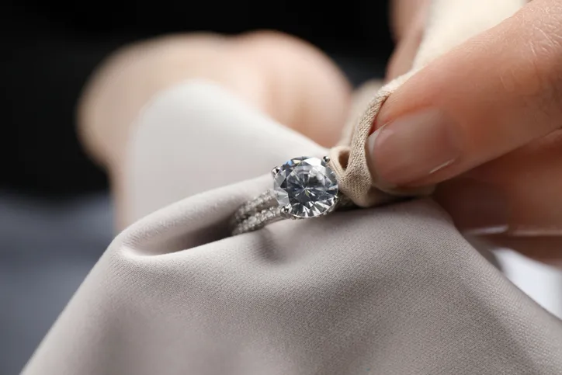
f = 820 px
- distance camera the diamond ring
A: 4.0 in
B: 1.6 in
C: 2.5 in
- A
